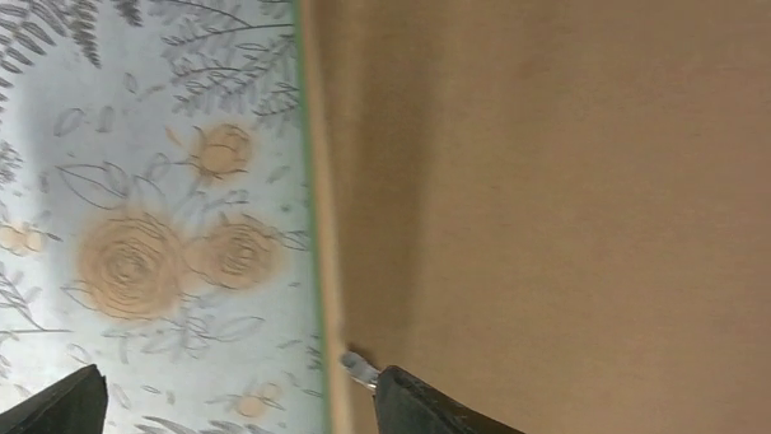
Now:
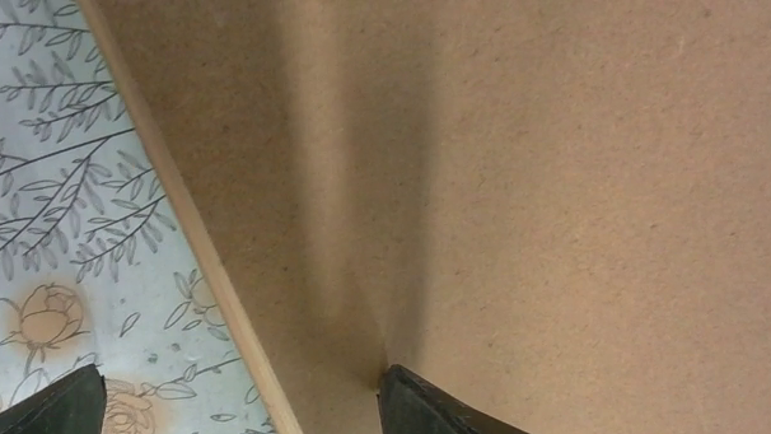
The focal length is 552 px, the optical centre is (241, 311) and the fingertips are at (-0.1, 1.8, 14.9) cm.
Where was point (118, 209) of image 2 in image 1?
[298, 81]
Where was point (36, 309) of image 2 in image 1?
[216, 142]
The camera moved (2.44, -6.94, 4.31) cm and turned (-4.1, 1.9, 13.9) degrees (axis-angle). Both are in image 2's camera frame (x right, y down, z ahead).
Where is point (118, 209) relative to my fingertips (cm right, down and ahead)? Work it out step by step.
In image 1: (298, 81)
Lens distortion: small
Corrected for the turn = (298, 81) rotated by (4.1, -1.9, -13.9) degrees = (218, 29)
Shift in y = 29 - 209 = -180 px
Pixels from centre = 29 - 311 = -282 px
Depth = (focal length · move down - pixels from centre · move ahead) / shift = (552 · (-6.94) - (-282) · 4.31) / (-180) = (-3830.88 - (-1215.42)) / (-180) = -2615.46 / (-180) = 14.5 cm
Right of the camera = (x - centre x) · depth / focal length = (118 - 241) · 14.5 / 552 = -3.2 cm
Down from the camera = (y - centre y) · depth / focal length = (209 - 311) · 14.5 / 552 = -2.7 cm
Offset = (right, down, depth) - fingertips = (-3.2, -2.7, 14.5) - (-0.1, 1.8, 14.9) = (-3.1, -4.5, -0.4) cm
Between the fingers? no
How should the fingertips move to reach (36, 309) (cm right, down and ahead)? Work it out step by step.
In image 1: (216, 142)
Lens distortion: small
Corrected for the turn = (216, 142) rotated by (4.1, -1.9, -13.9) degrees = (151, 111)
Shift in y = 111 - 309 = -198 px
Pixels from centre = 111 - 311 = -200 px
Depth = (focal length · move down - pixels from centre · move ahead) / shift = (552 · (-6.94) - (-200) · 4.31) / (-198) = (-3830.88 - (-862)) / (-198) = -2968.88 / (-198) = 15.0 cm
Right of the camera = (x - centre x) · depth / focal length = (36 - 241) · 15.0 / 552 = -5.6 cm
Down from the camera = (y - centre y) · depth / focal length = (309 - 311) · 15.0 / 552 = -0.1 cm
Offset = (right, down, depth) - fingertips = (-5.6, -0.1, 15.0) - (-0.1, 1.8, 14.9) = (-5.5, -1.9, 0.1) cm
Between the fingers? no
